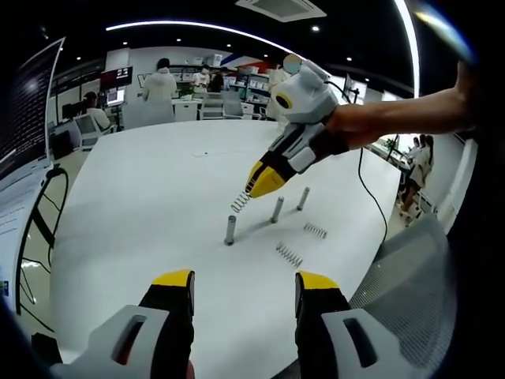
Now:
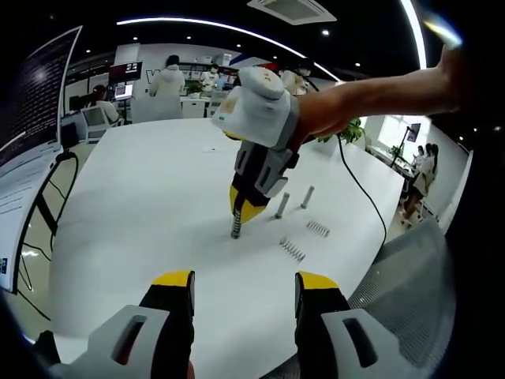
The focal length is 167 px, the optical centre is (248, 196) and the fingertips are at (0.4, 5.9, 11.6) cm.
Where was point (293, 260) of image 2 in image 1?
[291, 265]
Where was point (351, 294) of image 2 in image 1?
[353, 295]
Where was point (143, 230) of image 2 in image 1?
[139, 240]
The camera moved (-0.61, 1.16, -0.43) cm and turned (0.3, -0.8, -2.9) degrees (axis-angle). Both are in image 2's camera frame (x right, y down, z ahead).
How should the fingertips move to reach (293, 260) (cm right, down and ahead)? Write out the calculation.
Same point in image 1: (291, 265)
Lens distortion: small
With the camera's turn undone = (291, 265) rotated by (-0.3, 0.8, 2.9) degrees = (290, 268)
Shift in y = 268 - 260 = 8 px, too small to triangulate
Depth by eye: about 26.1 cm
Right of the camera: about 7.7 cm
Down from the camera: about 10.9 cm
Offset = (right, down, depth) - fingertips = (7.7, 10.9, 26.1) - (0.4, 5.9, 11.6) = (7.3, 5.0, 14.5) cm
Is that point where the fingertips would close? no
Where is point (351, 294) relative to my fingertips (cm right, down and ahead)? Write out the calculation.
Same point in image 1: (353, 295)
Lens distortion: too large to triangulate
Depth by eye: about 21.0 cm
Right of the camera: about 17.8 cm
Down from the camera: about 16.9 cm
Offset = (right, down, depth) - fingertips = (17.8, 16.9, 21.0) - (0.4, 5.9, 11.6) = (17.4, 11.0, 9.4) cm
Is that point where the fingertips would close? no
